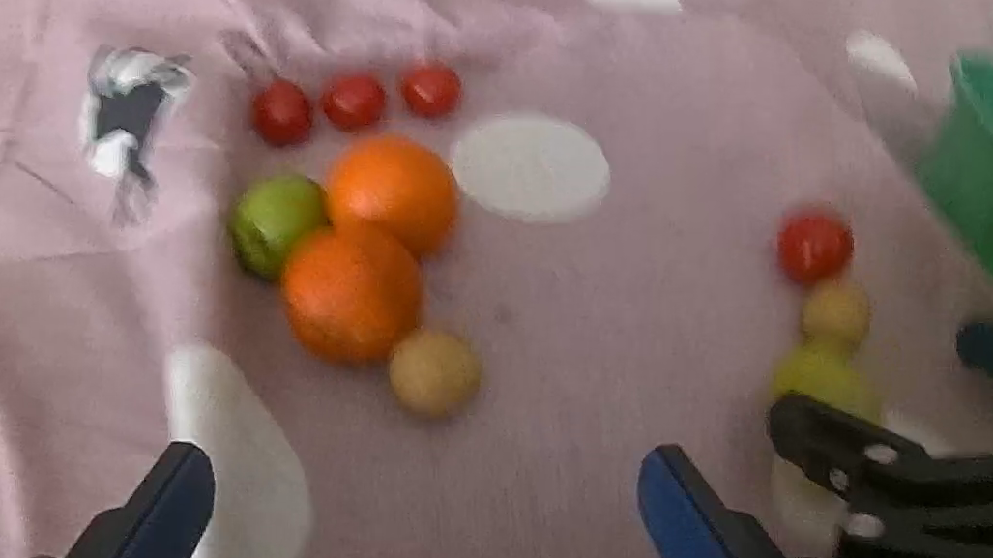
Relative to the camera, the small tan fruit at pixel (432, 368) sits at a depth of 16 centimeters.
To fit around the orange at pixel (346, 285), the fingers should spread 4 centimeters.
Along the camera's viewing axis, the green apple at pixel (277, 212) is 19 centimeters out.
